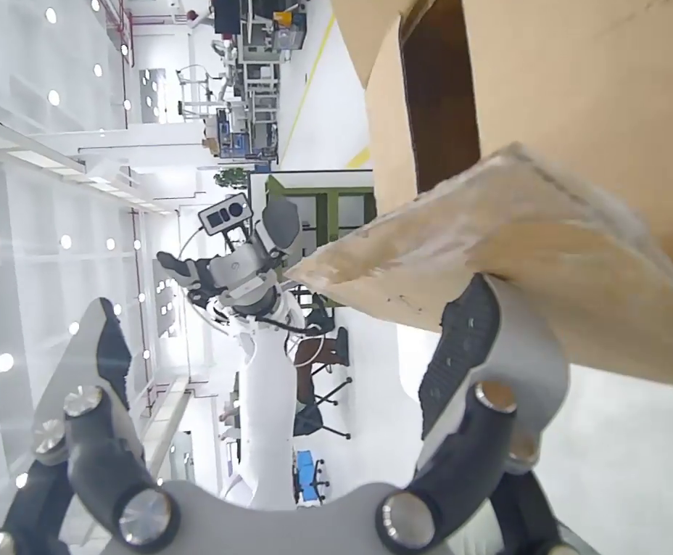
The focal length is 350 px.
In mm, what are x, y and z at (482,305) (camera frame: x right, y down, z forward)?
(37, 8, 94)

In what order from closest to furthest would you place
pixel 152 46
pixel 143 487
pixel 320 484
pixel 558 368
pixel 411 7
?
pixel 143 487 → pixel 558 368 → pixel 411 7 → pixel 320 484 → pixel 152 46

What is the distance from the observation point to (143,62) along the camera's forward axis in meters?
5.682

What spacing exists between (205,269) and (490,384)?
328 millimetres

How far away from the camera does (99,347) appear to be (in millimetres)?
85

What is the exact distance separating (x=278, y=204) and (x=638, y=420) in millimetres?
364

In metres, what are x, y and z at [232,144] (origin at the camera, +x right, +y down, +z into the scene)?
(-1.879, -2.353, 5.885)

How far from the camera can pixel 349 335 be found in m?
3.024

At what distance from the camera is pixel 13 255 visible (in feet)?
13.261

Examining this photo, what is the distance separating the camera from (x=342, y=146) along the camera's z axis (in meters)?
2.883

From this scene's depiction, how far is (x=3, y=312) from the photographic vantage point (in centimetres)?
388.7

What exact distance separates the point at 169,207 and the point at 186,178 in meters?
0.742

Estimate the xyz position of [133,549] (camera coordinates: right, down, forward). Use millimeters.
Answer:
(-31, 43, 47)

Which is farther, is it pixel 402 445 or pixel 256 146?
pixel 256 146

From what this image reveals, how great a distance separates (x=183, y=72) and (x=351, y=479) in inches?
260.64

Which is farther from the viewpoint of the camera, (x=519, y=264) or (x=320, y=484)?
(x=320, y=484)

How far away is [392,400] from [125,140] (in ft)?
19.361

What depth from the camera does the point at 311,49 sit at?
3.617 meters

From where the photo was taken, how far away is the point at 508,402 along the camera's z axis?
0.252 ft

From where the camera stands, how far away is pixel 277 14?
3580 mm

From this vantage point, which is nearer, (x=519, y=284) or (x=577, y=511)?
(x=519, y=284)

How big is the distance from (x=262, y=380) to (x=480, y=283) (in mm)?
428

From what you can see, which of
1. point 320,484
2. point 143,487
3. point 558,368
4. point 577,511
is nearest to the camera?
point 143,487
